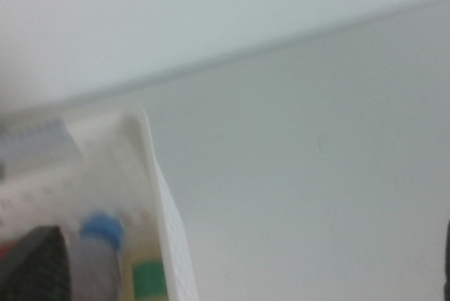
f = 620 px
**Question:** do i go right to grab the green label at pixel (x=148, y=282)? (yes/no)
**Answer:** No

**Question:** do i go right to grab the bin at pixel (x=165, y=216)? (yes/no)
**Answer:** No

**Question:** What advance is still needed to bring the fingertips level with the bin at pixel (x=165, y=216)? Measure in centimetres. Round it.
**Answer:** 20 cm

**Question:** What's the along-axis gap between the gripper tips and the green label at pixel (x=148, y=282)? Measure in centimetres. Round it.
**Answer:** 28 cm

